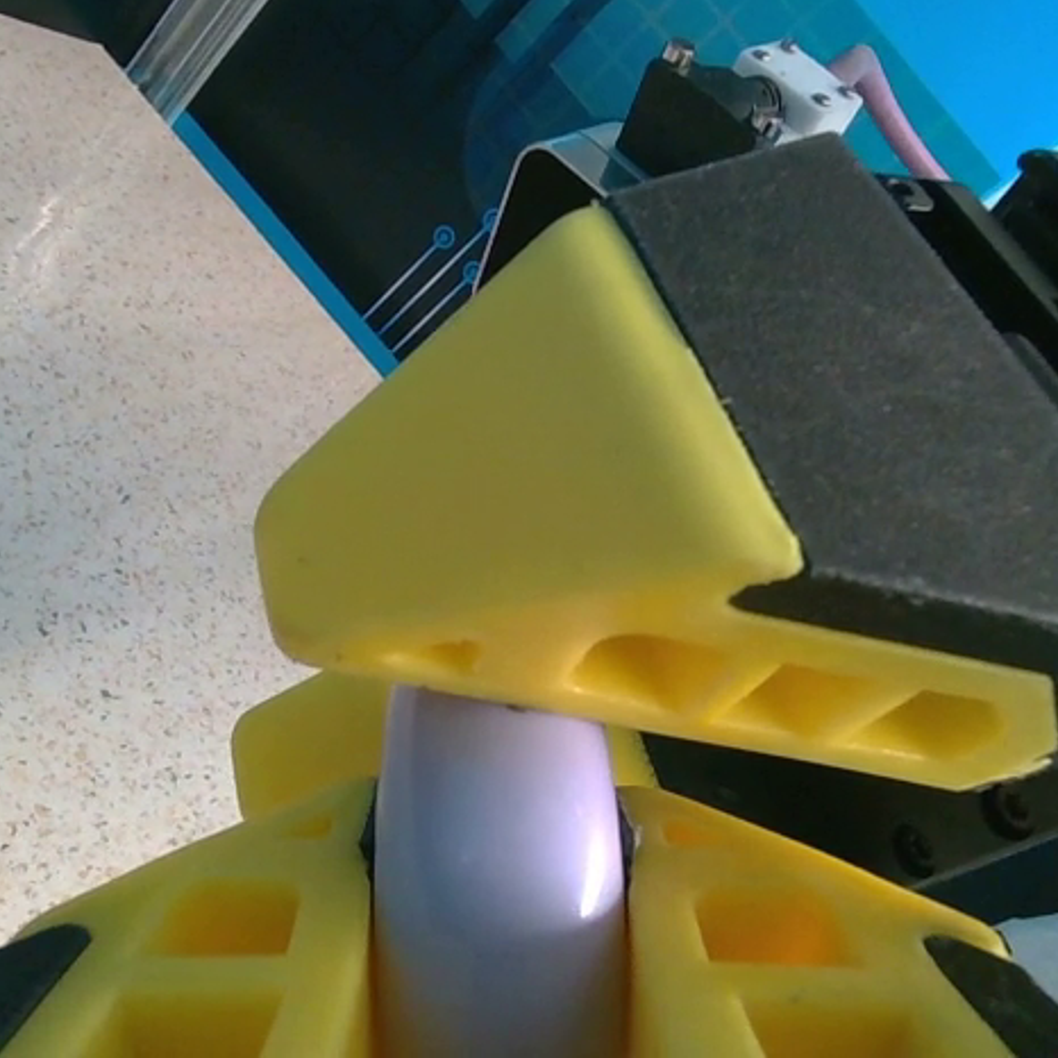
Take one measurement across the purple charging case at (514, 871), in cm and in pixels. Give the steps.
True size ≈ 1.9 cm
Edge pixels: (373, 871), (625, 871)
Apparent size = 625 - 373 = 252 px
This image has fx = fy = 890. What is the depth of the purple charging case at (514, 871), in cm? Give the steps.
Distance = focal length · true size / apparent size = 890 · 1.9 / 252 = 6.7 cm
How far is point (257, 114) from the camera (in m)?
0.720
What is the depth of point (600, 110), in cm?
64.3
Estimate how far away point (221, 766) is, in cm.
33.3
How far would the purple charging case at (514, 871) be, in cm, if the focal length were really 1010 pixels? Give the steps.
Distance = focal length · true size / apparent size = 1010 · 1.9 / 252 = 7.6 cm
